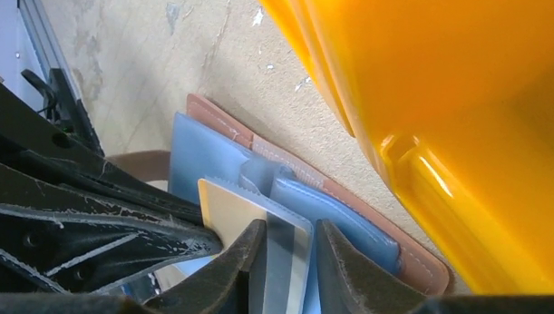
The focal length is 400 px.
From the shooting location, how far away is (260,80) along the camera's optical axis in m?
0.181

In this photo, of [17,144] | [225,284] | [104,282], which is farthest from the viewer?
[104,282]

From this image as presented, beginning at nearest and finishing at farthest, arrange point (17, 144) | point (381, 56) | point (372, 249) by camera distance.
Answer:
point (381, 56) → point (372, 249) → point (17, 144)

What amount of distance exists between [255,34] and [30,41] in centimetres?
48.4

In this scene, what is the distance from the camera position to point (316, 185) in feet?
0.521

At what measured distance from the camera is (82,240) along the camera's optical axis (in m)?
0.178

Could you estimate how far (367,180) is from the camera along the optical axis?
0.457 feet

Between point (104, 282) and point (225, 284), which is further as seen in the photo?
point (104, 282)

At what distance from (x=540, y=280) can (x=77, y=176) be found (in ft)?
0.551

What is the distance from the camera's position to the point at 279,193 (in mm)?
163

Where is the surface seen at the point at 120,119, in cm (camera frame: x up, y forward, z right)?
(3.0, 32.9, -12.8)

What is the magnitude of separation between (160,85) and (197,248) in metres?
0.130

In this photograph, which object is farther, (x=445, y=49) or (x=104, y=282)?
(x=104, y=282)

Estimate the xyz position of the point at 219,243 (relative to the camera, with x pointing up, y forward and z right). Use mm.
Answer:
(-39, 174, -25)

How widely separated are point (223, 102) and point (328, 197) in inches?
3.39

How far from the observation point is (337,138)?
5.84 inches

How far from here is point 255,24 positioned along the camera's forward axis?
7.07 inches

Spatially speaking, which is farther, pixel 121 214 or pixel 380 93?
pixel 121 214

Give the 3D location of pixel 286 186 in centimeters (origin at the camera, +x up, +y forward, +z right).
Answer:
(-1.2, 16.1, 0.4)

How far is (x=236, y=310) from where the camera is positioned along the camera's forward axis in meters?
0.063

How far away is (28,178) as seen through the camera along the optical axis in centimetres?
15.9

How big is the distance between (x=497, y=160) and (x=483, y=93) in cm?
1.6

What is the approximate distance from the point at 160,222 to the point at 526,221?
0.455ft
